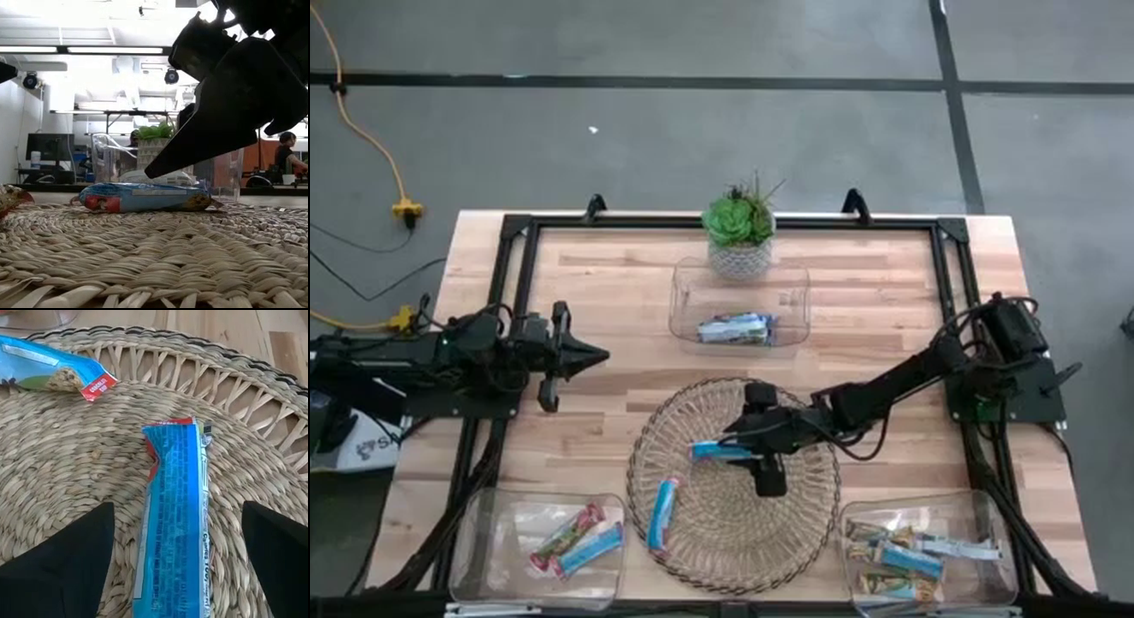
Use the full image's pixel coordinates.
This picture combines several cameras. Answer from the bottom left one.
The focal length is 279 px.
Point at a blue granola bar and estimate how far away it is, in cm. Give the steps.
Location: (171, 515)
Edge pixels: (144, 518), (206, 518)
Size in pixels = 206 − 144 = 62 px
True size ≈ 2.7 cm
Depth = focal length × true size ÷ size in pixels = 279 × 2.7 ÷ 62 = 12.2 cm
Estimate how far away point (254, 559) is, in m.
0.094
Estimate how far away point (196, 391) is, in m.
0.197
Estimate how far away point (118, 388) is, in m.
0.198
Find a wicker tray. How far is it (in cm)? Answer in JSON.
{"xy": [3, 481], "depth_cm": 15.9}
